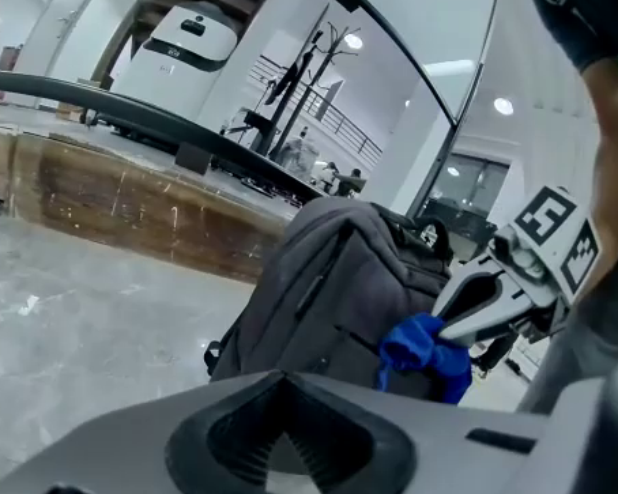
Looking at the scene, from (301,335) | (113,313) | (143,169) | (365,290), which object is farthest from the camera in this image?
(143,169)

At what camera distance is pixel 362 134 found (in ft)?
15.038

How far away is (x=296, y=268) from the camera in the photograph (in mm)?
180

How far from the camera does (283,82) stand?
5.797 ft

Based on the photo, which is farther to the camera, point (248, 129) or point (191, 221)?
point (248, 129)

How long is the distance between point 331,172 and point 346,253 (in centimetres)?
363.0

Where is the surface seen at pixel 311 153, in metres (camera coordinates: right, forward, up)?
(0.051, 3.123, 1.465)

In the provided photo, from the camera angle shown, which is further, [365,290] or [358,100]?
[358,100]

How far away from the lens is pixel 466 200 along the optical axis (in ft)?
15.766

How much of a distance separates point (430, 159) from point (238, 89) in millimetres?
900

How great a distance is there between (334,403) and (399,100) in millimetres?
6152

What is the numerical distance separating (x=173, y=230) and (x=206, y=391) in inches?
25.54

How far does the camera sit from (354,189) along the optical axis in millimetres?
3068

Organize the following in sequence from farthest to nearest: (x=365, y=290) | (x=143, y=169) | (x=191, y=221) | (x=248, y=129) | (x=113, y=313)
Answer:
(x=248, y=129) → (x=191, y=221) → (x=143, y=169) → (x=113, y=313) → (x=365, y=290)

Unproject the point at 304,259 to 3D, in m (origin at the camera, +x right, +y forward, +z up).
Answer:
(-0.004, 0.181, -0.011)

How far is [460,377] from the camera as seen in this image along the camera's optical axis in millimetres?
159

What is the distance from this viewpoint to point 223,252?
68.6 centimetres

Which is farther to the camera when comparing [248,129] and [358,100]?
[358,100]

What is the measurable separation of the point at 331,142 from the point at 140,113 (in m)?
4.762

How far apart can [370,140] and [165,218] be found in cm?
520.3

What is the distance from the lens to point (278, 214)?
743 millimetres

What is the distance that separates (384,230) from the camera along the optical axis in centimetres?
23.4

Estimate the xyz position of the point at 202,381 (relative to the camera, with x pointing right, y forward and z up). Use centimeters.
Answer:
(-20.1, 31.1, -25.7)
